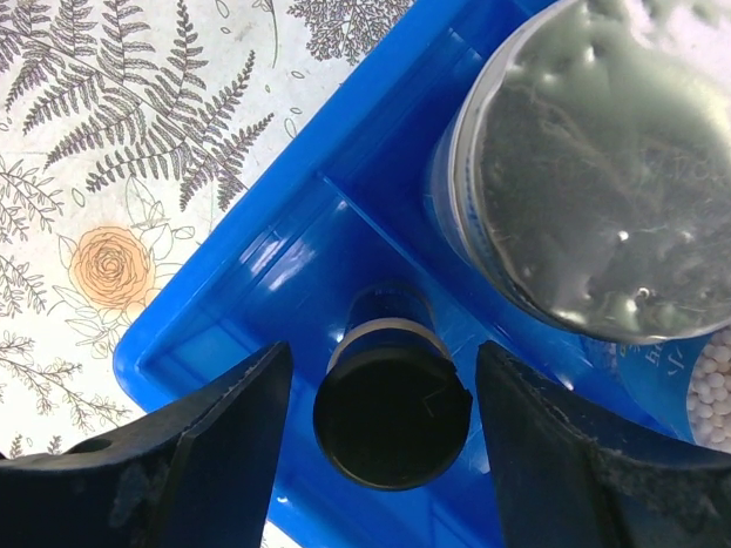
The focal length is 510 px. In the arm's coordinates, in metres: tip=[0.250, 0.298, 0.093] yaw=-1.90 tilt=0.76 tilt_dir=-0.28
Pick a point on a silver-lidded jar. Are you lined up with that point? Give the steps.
Silver-lidded jar: pixel (640, 169)
Going straight down, the gripper lands at: (381, 349)
Offset right in the image ≈ 0.042 m
Offset up in the image ≈ 0.044 m
Image right, in the arm's axes = (cos(yaw), sin(yaw)) = (cos(-1.90), sin(-1.90)) = (-0.323, -0.946)
Image up, in the arm's axes = (-sin(yaw), cos(yaw)) = (0.946, -0.323)
Move = offset right × image right + offset up × image up = 0.042 × (-0.323, -0.946) + 0.044 × (0.946, -0.323) = (0.028, -0.054) m
Target = tip + move = (0.250, 0.298) + (0.028, -0.054) = (0.278, 0.244) m
Distance to move = √(0.028² + (-0.054)²) = 0.061 m
Lined up (within 0.02 m)? 0.061 ≥ 0.02, so no
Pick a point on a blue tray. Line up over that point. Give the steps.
Blue tray: pixel (329, 234)
Going straight down, the gripper lands at: (381, 349)
Offset right in the image ≈ -0.028 m
Offset up in the image ≈ 0.033 m
Image right, in the arm's axes = (cos(yaw), sin(yaw)) = (cos(-1.90), sin(-1.90)) = (-0.323, -0.946)
Image up, in the arm's axes = (-sin(yaw), cos(yaw)) = (0.946, -0.323)
Move = offset right × image right + offset up × image up = -0.028 × (-0.323, -0.946) + 0.033 × (0.946, -0.323) = (0.040, 0.016) m
Target = tip + move = (0.250, 0.298) + (0.040, 0.016) = (0.290, 0.314) m
Distance to move = √(0.040² + 0.016²) = 0.043 m
Lined up to begin with (within 0.02 m)? 0.043 ≥ 0.02, so no
